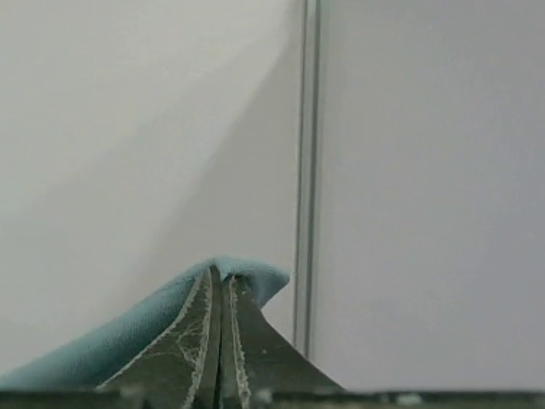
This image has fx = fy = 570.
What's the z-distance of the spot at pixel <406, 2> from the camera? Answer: 0.659 meters
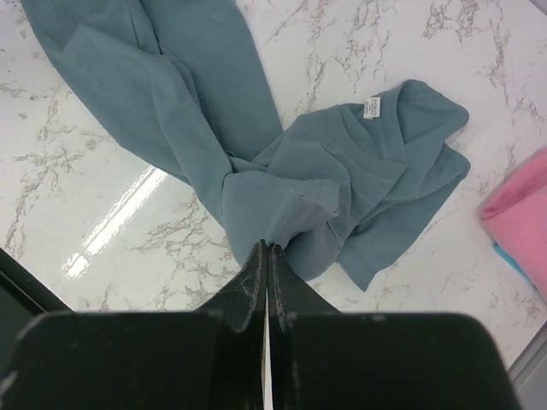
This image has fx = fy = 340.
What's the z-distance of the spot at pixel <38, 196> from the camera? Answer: 0.413 meters
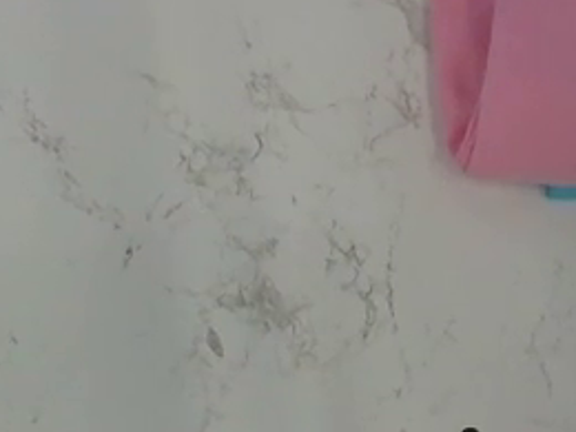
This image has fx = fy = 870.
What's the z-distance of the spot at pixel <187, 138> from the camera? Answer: 0.408 meters
